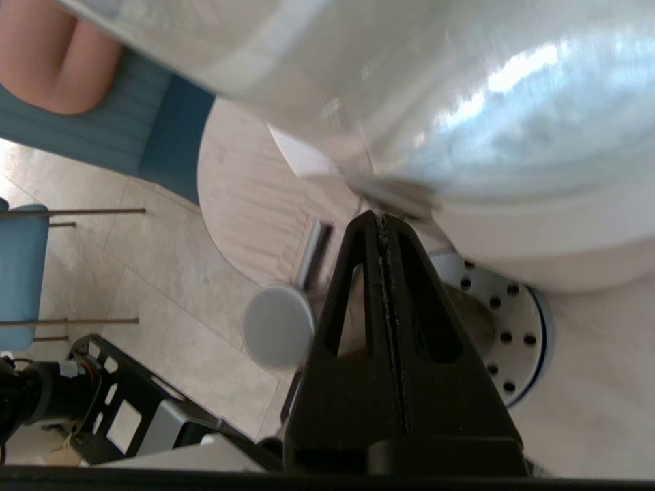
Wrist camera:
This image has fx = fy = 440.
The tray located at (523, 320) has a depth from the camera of 27.7 centimetres.
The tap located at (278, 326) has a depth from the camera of 11.3 centimetres.
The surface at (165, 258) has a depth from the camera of 166.1 centimetres.
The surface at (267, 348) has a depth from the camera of 11.3 centimetres.
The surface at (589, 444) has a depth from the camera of 28.9 centimetres.
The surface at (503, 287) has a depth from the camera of 28.9 centimetres.
